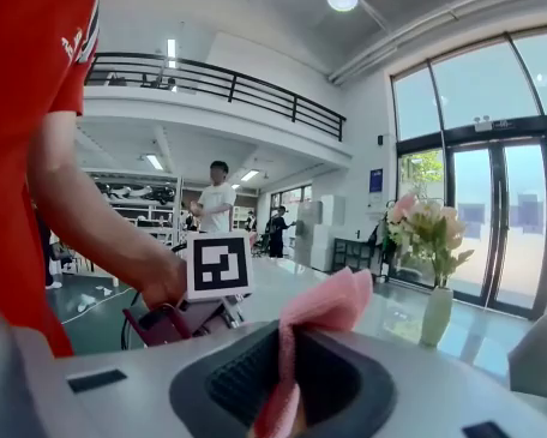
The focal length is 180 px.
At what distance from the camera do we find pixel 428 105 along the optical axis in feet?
7.68

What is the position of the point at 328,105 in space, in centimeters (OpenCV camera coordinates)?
(125.7, -276.3, 385.9)

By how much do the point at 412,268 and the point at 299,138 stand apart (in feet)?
10.71

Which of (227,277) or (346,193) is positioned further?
(346,193)

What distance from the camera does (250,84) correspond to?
10.076 ft

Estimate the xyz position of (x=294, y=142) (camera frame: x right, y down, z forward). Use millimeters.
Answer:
(383, -1470, 3308)

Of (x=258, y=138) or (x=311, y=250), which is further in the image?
(x=311, y=250)

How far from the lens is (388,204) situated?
2885mm

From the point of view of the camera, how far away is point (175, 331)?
16.1cm

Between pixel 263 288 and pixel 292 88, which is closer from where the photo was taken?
pixel 263 288

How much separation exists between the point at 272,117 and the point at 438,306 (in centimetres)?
347.2

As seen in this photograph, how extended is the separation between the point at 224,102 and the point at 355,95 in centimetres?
308.4

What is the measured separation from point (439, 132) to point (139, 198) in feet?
16.47

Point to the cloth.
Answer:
(319, 306)

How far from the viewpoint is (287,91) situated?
3285 millimetres

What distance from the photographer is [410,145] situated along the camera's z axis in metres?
2.68

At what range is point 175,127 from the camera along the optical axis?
2664 mm

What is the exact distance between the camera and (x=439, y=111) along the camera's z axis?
2164 millimetres
